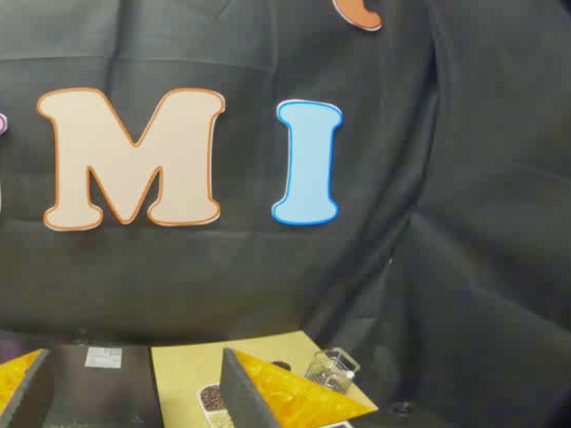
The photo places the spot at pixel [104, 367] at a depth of 36.2 centimetres.
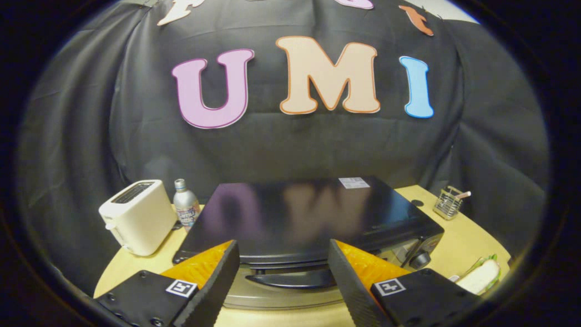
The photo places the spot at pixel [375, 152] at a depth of 63.5 centimetres.
